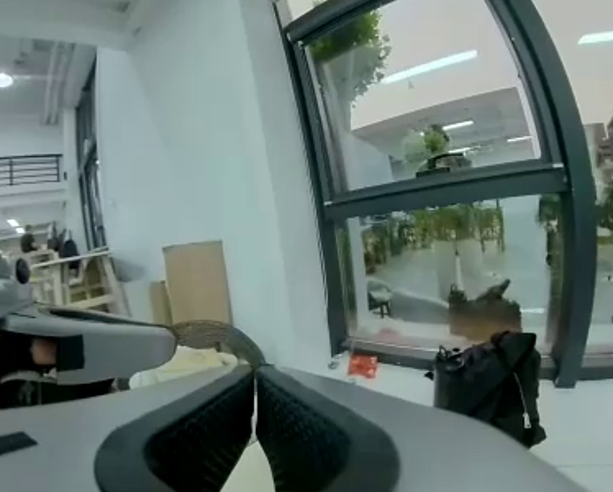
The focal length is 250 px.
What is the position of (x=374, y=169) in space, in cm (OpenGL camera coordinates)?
(27.2, 29.5, -95.1)

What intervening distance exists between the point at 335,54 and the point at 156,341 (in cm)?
119.5

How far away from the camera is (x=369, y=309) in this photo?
1123 mm

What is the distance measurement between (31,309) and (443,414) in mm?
210

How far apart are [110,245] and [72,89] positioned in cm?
456.1

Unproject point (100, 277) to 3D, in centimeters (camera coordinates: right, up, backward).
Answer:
(-200.7, -33.4, -190.7)

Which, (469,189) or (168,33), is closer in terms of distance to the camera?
(469,189)

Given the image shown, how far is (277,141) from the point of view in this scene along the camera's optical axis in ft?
2.816

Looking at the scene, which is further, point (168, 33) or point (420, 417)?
point (168, 33)

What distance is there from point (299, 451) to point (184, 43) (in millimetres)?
1557

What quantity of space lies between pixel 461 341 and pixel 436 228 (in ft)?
1.516

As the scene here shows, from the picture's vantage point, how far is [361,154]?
968 mm

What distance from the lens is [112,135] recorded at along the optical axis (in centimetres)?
172.5

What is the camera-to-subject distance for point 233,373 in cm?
9.9

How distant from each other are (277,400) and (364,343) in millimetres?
1106

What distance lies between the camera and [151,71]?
117.2cm

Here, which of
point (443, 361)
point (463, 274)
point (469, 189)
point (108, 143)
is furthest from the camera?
point (108, 143)

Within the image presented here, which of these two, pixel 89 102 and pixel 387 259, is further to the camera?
pixel 89 102

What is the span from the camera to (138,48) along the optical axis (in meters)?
1.249

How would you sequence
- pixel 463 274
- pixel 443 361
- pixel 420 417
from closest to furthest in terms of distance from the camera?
pixel 420 417 → pixel 443 361 → pixel 463 274

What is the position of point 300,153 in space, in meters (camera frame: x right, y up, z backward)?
(-0.016, 0.378, -0.975)

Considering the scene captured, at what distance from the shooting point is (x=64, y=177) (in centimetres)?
395.0

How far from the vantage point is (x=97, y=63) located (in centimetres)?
191.1
